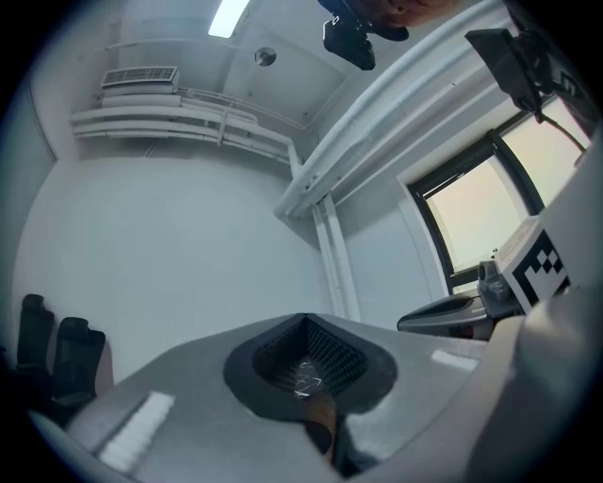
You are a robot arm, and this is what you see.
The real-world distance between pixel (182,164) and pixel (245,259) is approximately 1302 millimetres.
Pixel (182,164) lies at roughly 1169 millimetres from the camera.
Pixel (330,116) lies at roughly 1366 millimetres from the camera.
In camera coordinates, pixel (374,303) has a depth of 1062 millimetres.
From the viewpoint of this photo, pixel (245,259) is 1203 millimetres away.
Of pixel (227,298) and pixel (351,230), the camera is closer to pixel (227,298).
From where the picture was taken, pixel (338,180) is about 1151 millimetres away.
